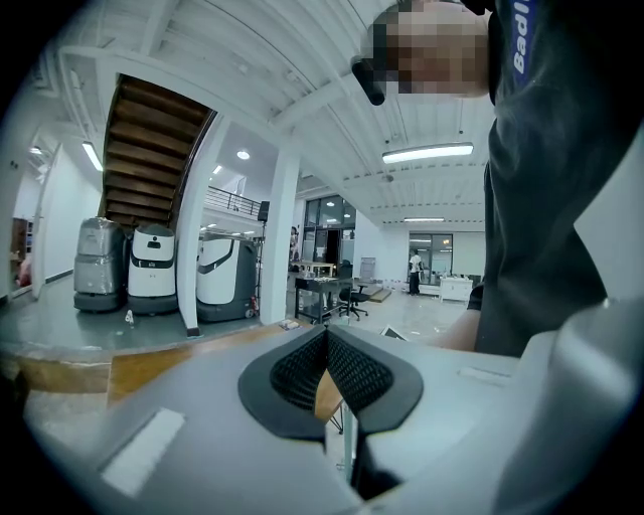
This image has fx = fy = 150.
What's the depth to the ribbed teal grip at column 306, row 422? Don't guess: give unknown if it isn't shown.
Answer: unknown
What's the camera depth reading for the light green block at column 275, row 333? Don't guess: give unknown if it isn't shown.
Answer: unknown
